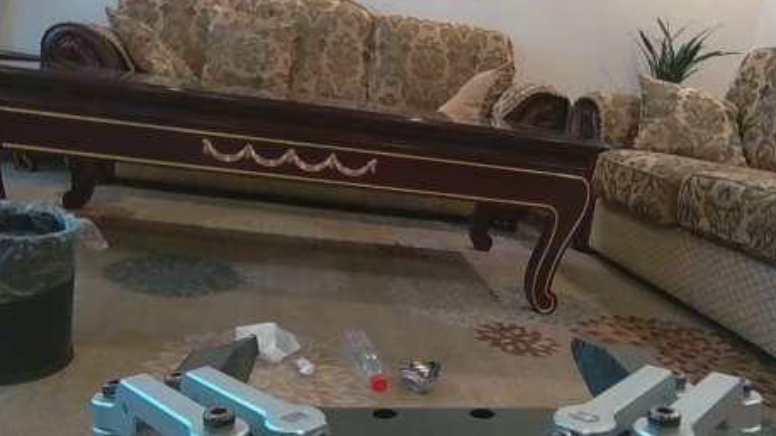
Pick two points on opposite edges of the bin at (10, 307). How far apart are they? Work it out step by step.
True span: about 33.8 cm
Opposite edges: (10, 202), (10, 382)
Span in pixels = 382 - 202 = 180 px
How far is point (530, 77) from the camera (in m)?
3.88
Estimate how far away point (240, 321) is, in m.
1.55
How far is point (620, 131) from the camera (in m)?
2.67
